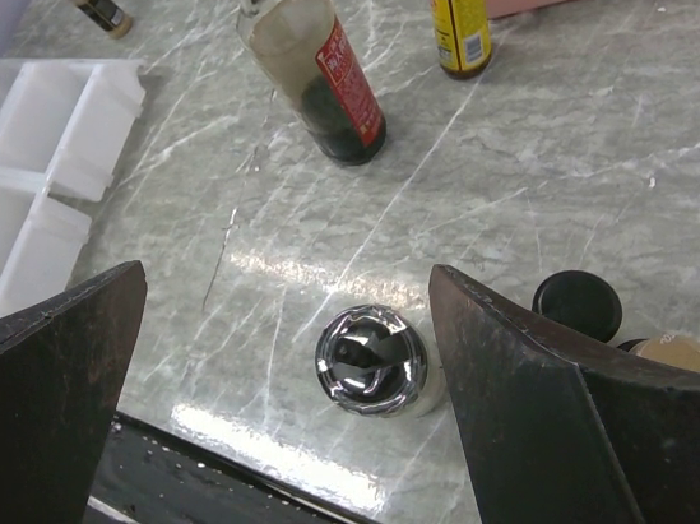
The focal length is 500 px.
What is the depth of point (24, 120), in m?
0.576
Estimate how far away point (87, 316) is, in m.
0.112
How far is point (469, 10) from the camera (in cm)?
37.4
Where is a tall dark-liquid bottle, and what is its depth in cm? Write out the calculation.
Location: (290, 29)
Endpoints: (250, 50), (334, 11)
Span in the image = sqrt((334 - 250)^2 + (50 - 11)^2) = 93 px
Real span: about 6.0 cm
Depth = focal length * real span / span in the image = 500 * 6.0 / 93 = 32.3 cm
